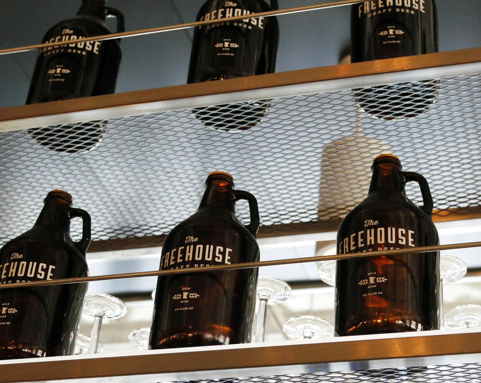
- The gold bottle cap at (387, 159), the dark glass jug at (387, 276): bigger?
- my pick is the dark glass jug
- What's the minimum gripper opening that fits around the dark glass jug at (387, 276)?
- Around 0.15 metres, I'd say.
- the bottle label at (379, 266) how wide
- Looks like 0.11 metres.
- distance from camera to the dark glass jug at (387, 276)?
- The dark glass jug at (387, 276) sits about 1.55 metres away.
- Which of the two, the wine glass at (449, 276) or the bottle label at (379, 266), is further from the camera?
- The wine glass is more distant.
